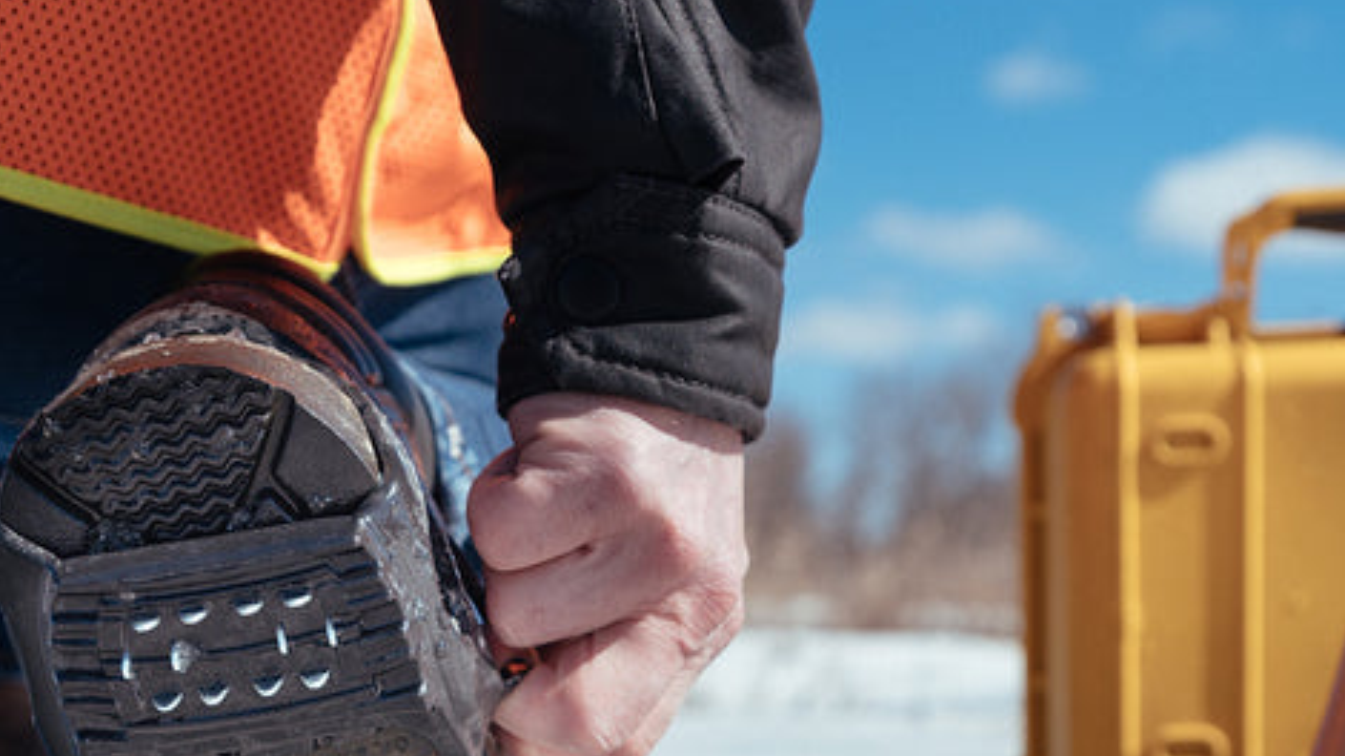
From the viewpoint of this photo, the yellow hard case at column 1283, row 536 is 139 centimetres away.
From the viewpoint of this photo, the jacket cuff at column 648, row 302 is 82 centimetres away.
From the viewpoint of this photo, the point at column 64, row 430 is 80 centimetres away.
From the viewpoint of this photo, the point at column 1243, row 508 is 138 centimetres away.
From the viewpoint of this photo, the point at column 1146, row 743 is 141 centimetres away.
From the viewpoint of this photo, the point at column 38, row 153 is 90 centimetres away.
